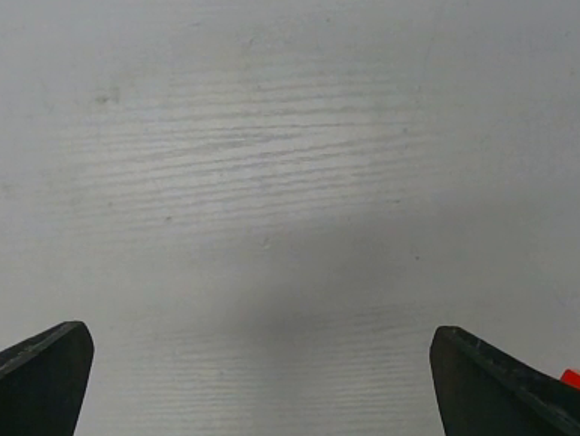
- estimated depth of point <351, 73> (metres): 0.26
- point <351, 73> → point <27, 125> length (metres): 0.15
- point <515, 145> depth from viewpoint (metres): 0.26
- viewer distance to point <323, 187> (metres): 0.26
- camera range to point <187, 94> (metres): 0.26
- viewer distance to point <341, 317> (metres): 0.26
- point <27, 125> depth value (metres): 0.27
